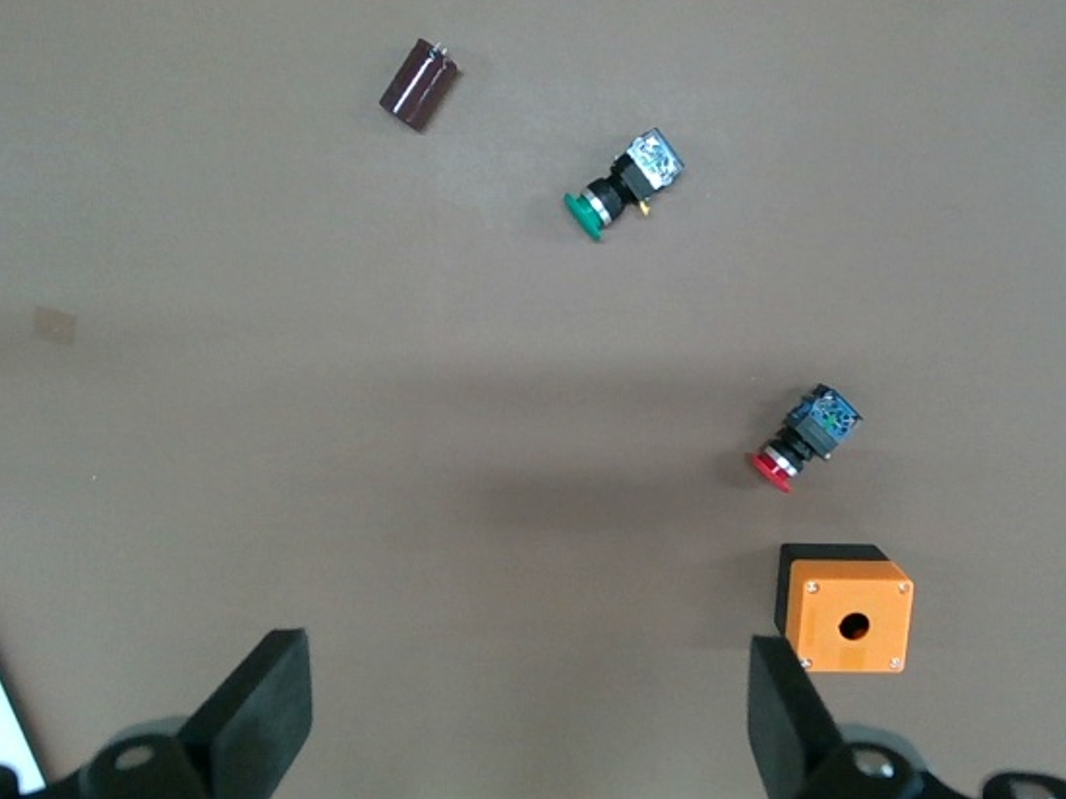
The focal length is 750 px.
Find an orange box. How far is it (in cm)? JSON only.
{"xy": [844, 598], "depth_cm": 51.7}
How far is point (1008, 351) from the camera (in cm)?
54.5
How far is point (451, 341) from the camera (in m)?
0.54
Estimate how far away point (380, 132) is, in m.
0.52
